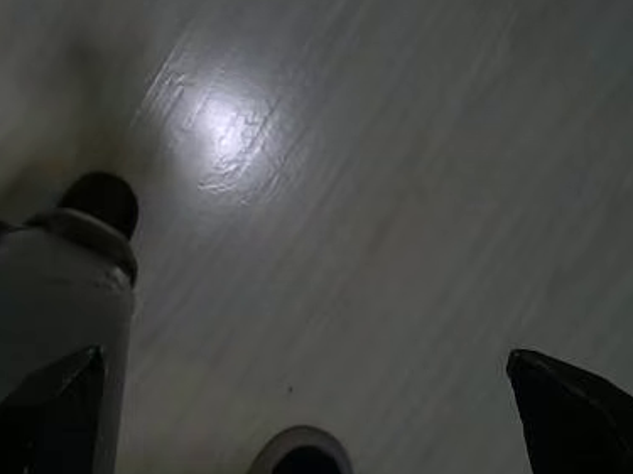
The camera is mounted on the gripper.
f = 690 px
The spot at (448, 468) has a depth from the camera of 64 centimetres.
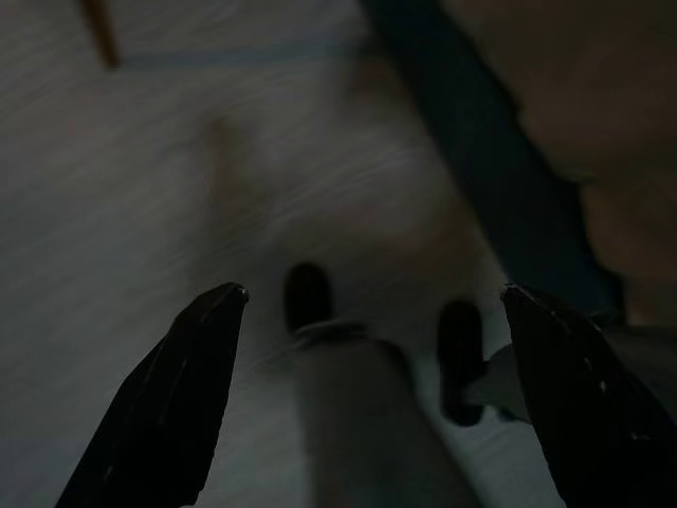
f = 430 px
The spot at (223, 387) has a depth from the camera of 10 centimetres.
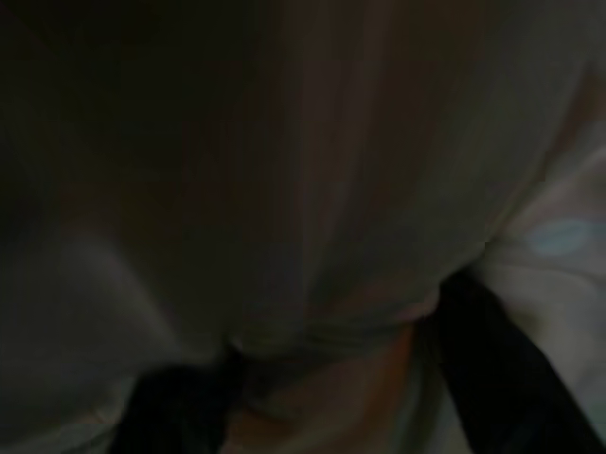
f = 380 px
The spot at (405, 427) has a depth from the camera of 10 centimetres.
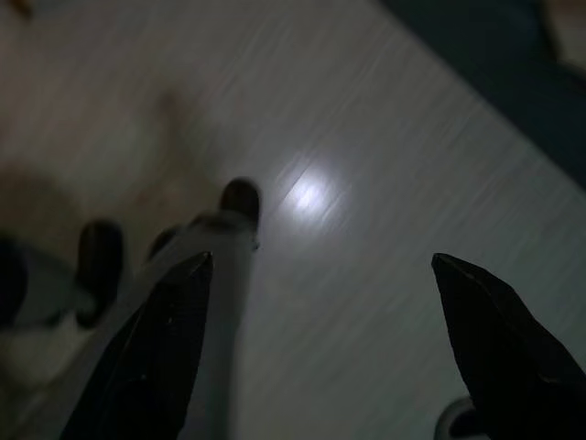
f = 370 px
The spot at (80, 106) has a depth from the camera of 58 centimetres.
